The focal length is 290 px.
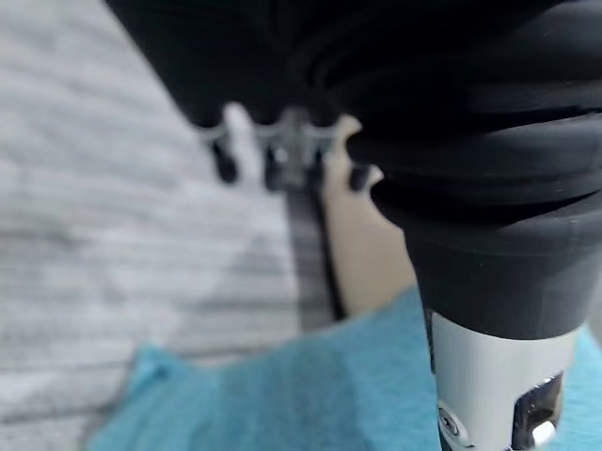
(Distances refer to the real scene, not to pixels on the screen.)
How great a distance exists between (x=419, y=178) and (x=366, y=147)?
0.014m

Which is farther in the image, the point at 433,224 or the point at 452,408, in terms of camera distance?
the point at 452,408

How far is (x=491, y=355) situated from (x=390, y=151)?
0.062m

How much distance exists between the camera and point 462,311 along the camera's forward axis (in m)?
0.075

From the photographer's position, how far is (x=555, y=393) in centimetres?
8.7

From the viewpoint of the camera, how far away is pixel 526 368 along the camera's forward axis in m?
0.081

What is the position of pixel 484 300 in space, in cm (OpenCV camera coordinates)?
(4.2, 1.4, 7.0)

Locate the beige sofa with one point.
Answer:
(362, 245)

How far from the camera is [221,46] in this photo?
0.242ft

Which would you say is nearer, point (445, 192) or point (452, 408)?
point (445, 192)

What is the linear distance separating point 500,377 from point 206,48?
118 mm

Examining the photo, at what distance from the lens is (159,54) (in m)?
0.077

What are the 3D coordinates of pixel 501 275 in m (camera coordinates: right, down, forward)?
(0.043, 0.007, 0.066)

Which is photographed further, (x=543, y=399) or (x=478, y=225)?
(x=543, y=399)

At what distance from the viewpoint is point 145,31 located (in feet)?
0.230

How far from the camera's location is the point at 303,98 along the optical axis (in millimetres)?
100

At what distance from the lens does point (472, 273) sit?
0.226 feet
